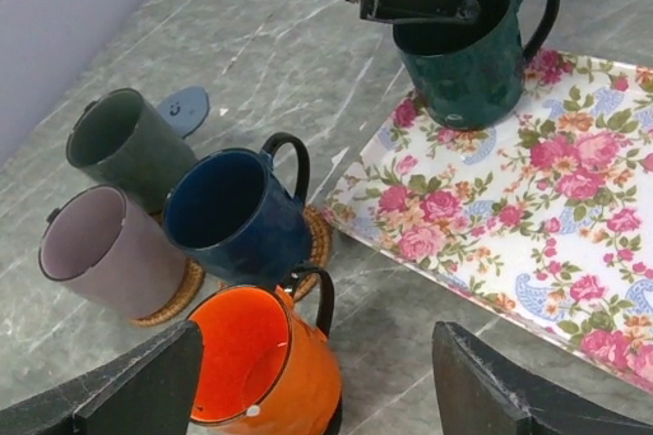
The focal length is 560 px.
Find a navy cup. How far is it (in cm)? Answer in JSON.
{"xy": [265, 244], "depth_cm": 39.6}
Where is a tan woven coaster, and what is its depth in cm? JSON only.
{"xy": [318, 225], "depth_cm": 46.0}
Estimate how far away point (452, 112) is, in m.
0.430
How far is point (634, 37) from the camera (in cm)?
43.2
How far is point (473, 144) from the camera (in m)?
0.440
